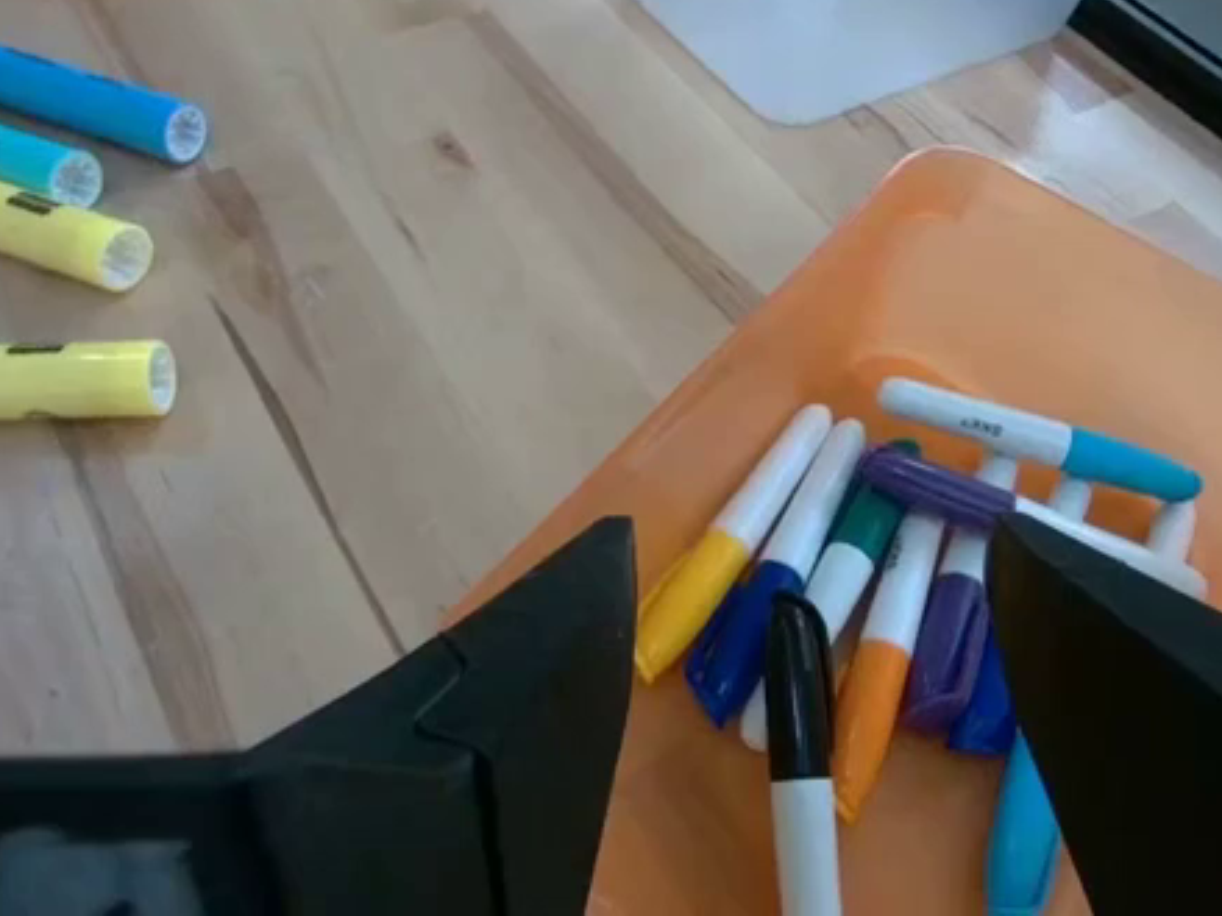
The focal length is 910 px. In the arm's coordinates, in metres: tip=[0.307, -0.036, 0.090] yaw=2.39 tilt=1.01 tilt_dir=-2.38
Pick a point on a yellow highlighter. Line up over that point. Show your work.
Yellow highlighter: at (688, 591)
Spot straight below the gripper: (746, 801)
Offset right in the picture ≈ -0.015 m
Offset up in the picture ≈ 0.041 m
Picture right, in the arm's axes = (cos(yaw), sin(yaw)) = (cos(2.39), sin(2.39)) = (-0.731, 0.683)
Picture up, in the arm's axes = (-sin(yaw), cos(yaw)) = (-0.683, -0.731)
Move = offset right · picture right + offset up · picture up = -0.015 · (-0.731, 0.683) + 0.041 · (-0.683, -0.731) = (-0.017, -0.040) m
Target = tip + move = (0.307, -0.036) + (-0.017, -0.040) = (0.290, -0.076) m
Distance to move = √((-0.017)² + (-0.040)²) = 0.043 m
Lined up to begin with (within 0.02 m)? 0.043 ≥ 0.02, so no
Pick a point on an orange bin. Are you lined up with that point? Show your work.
Orange bin: at (975, 290)
Spot straight below the gripper: (746, 801)
Offset right in the picture ≈ 0.059 m
Offset up in the picture ≈ 0.126 m
Picture right, in the arm's axes = (cos(yaw), sin(yaw)) = (cos(2.39), sin(2.39)) = (-0.731, 0.683)
Picture up, in the arm's axes = (-sin(yaw), cos(yaw)) = (-0.683, -0.731)
Move = offset right · picture right + offset up · picture up = 0.059 · (-0.731, 0.683) + 0.126 · (-0.683, -0.731) = (-0.129, -0.052) m
Target = tip + move = (0.307, -0.036) + (-0.129, -0.052) = (0.178, -0.088) m
Distance to move = √((-0.129)² + (-0.052)²) = 0.139 m
Lined up (within 0.02 m)? 0.139 ≥ 0.02, so no
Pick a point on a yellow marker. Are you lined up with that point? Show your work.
Yellow marker: at (84, 377)
Spot straight below the gripper: (746, 801)
Offset right in the picture ≈ -0.159 m
Offset up in the picture ≈ 0.083 m
Picture right, in the arm's axes = (cos(yaw), sin(yaw)) = (cos(2.39), sin(2.39)) = (-0.731, 0.683)
Picture up, in the arm's axes = (-sin(yaw), cos(yaw)) = (-0.683, -0.731)
Move = offset right · picture right + offset up · picture up = -0.159 · (-0.731, 0.683) + 0.083 · (-0.683, -0.731) = (0.060, -0.169) m
Target = tip + move = (0.307, -0.036) + (0.060, -0.169) = (0.367, -0.205) m
Distance to move = √(0.060² + (-0.169)²) = 0.179 m
Lined up (within 0.02 m)? 0.179 ≥ 0.02, so no
